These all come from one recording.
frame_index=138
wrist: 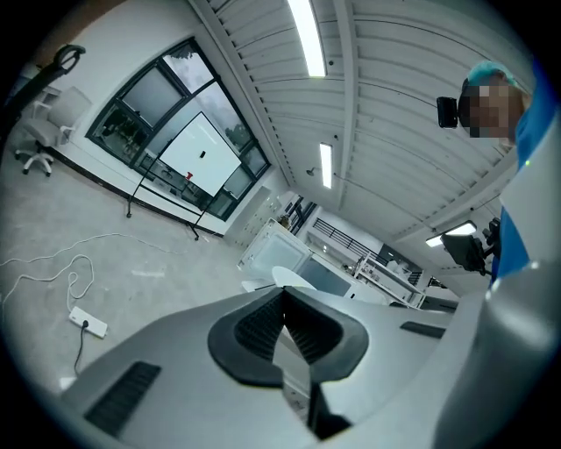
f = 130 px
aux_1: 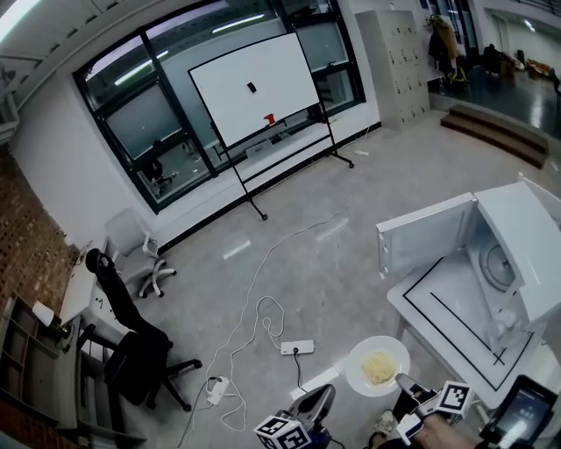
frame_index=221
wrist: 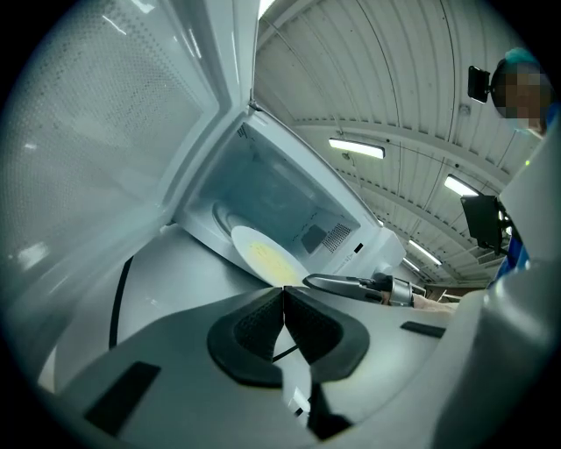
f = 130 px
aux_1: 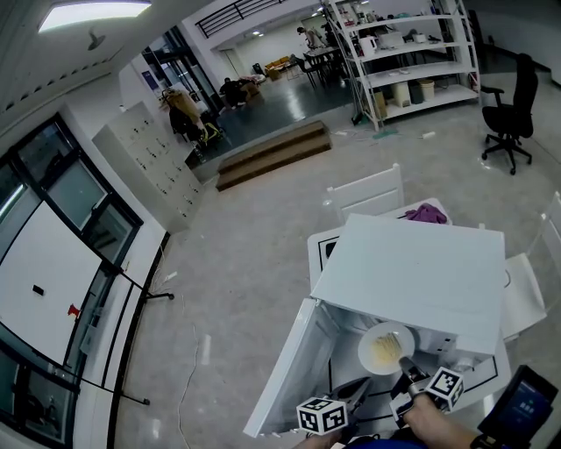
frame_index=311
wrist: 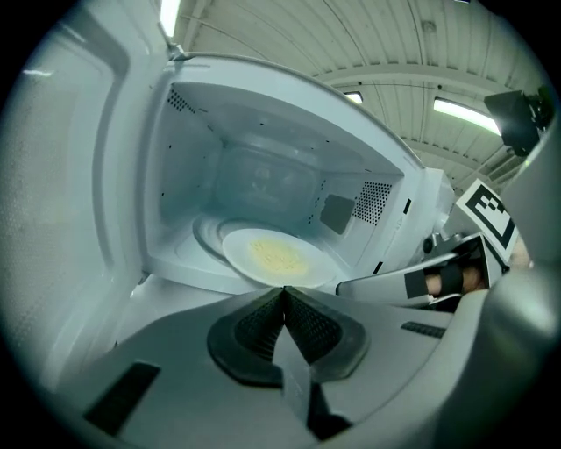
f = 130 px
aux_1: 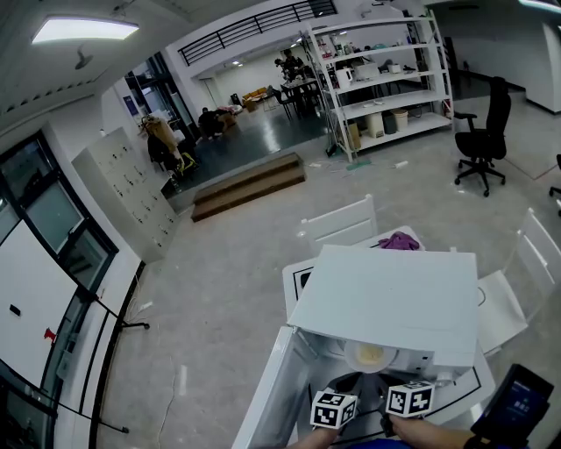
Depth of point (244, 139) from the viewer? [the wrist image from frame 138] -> Its depth is about 2.74 m.
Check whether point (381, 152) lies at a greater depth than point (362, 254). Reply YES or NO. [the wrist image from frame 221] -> YES
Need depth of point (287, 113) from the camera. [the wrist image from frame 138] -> It's about 2.07 m away.
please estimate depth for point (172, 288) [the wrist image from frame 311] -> Its depth is about 0.13 m.
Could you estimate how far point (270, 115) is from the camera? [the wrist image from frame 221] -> 0.17 m or so.
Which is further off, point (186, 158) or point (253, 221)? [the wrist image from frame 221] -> I think point (253, 221).
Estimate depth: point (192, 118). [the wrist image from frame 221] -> About 0.09 m from the camera.
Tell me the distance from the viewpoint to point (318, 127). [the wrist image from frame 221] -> That's 2.45 m.
